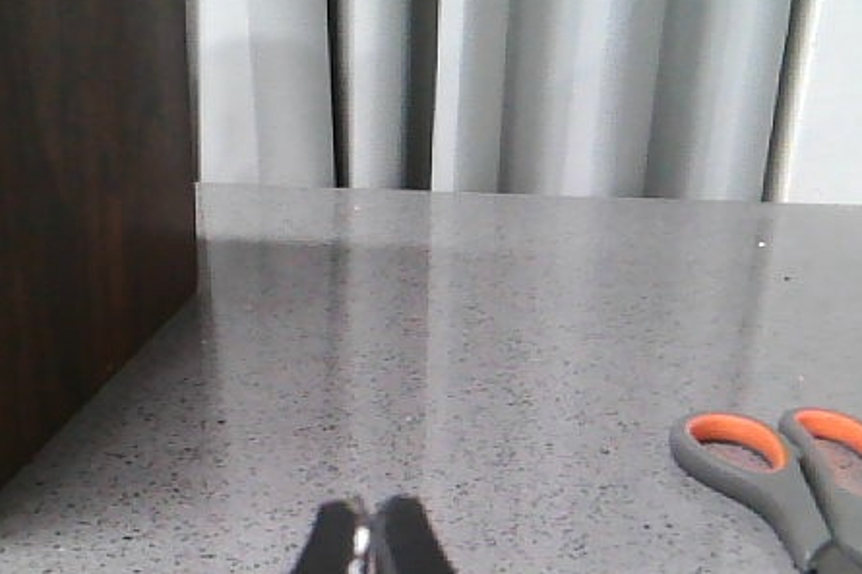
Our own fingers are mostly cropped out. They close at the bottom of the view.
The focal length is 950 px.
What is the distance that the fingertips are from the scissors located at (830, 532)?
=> 23.2 centimetres
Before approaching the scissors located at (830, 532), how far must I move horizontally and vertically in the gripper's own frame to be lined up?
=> 14.3 centimetres right and 9.9 centimetres down
